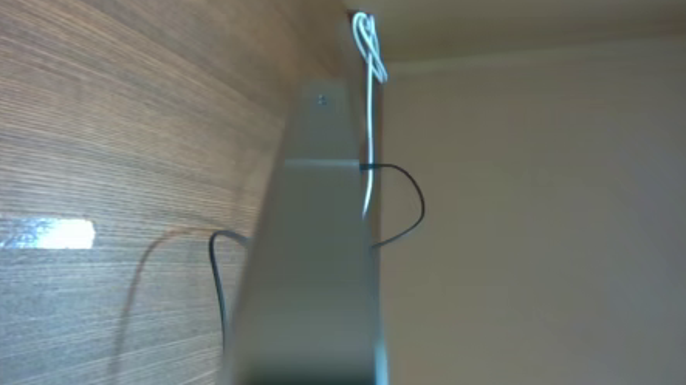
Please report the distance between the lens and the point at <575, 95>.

95.3 cm

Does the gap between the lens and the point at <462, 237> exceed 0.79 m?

Yes

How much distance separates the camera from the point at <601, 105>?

93.8 cm

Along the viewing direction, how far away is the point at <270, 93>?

57.0 cm

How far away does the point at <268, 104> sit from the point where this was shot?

56.6 cm

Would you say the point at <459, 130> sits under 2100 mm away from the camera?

Yes

